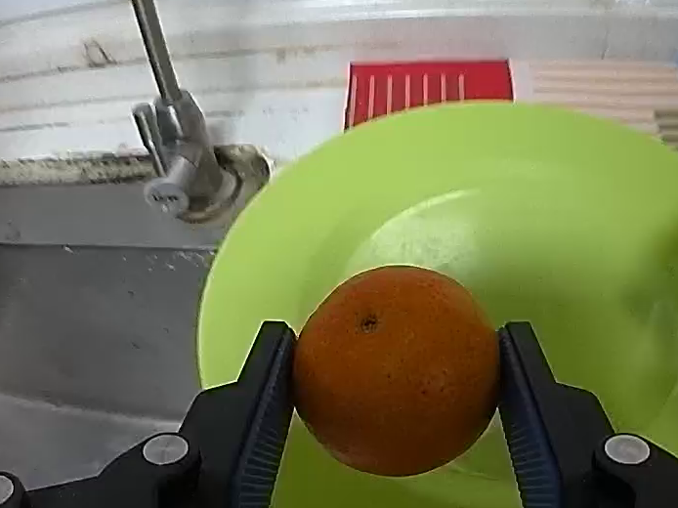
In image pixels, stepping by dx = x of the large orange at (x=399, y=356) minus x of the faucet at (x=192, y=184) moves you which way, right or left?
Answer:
Right.
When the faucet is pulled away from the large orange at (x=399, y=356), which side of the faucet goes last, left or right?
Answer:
Right.
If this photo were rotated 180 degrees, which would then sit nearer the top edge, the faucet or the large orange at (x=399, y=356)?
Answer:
The large orange.
